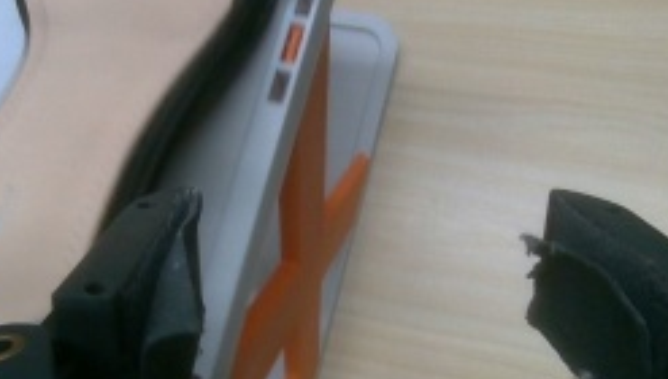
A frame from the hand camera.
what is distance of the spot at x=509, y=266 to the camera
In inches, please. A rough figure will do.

roughly 12 in

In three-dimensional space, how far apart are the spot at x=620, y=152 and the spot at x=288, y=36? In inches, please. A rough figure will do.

roughly 9 in

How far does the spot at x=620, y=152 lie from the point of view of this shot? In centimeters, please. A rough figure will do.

roughly 32 cm

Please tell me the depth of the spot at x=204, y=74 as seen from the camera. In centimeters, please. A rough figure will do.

roughly 15 cm

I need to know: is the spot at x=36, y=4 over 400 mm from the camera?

no

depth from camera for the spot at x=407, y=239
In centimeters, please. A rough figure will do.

roughly 33 cm

